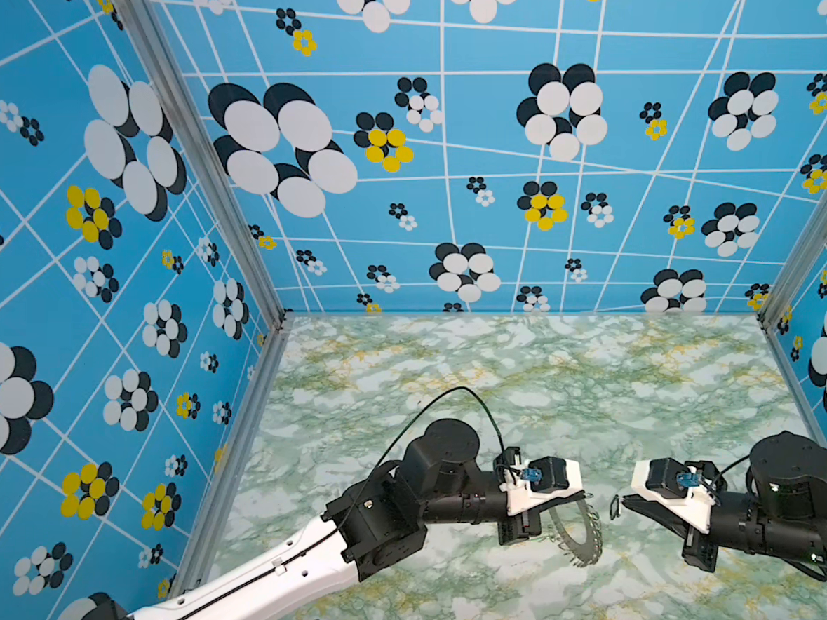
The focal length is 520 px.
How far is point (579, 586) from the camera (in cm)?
83.9
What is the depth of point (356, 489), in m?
0.522
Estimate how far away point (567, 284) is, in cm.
120.9
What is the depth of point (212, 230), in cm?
100.3
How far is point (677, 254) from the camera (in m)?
1.133
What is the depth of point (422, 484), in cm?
49.2
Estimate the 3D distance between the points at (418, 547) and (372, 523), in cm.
5.9
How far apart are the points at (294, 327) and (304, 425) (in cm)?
28.0
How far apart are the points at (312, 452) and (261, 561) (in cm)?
55.1
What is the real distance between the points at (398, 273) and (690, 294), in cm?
68.7
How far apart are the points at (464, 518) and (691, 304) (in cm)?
91.0
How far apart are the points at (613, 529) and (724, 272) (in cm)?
64.3
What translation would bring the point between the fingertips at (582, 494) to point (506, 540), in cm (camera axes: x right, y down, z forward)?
-9.2, 4.0, -4.2
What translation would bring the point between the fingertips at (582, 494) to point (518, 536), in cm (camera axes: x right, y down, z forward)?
-8.1, 2.5, -7.3
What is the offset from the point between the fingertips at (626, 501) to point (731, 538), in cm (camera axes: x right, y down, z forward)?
7.7, 0.9, -10.2
